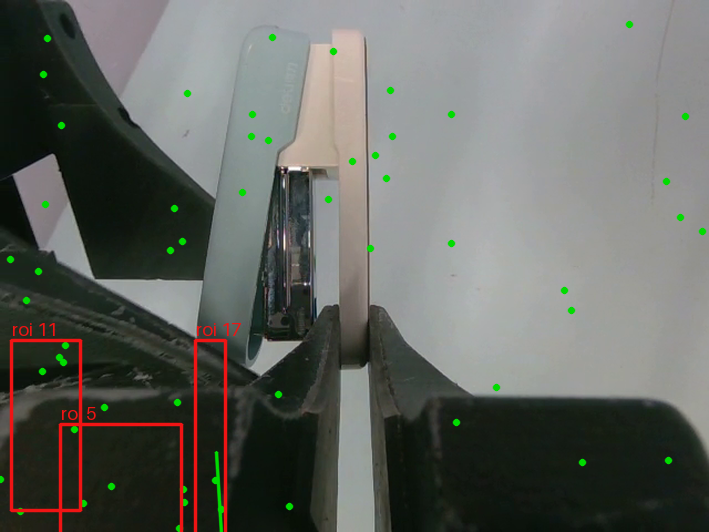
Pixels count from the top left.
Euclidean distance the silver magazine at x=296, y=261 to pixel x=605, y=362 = 0.170 m
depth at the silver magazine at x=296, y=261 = 0.133 m
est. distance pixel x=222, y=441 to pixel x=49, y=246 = 0.438 m
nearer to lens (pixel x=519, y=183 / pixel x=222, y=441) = pixel x=222, y=441
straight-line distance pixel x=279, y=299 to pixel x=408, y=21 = 0.274 m
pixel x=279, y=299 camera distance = 0.132 m
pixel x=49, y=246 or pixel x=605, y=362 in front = pixel x=605, y=362
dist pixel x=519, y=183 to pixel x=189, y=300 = 0.240 m
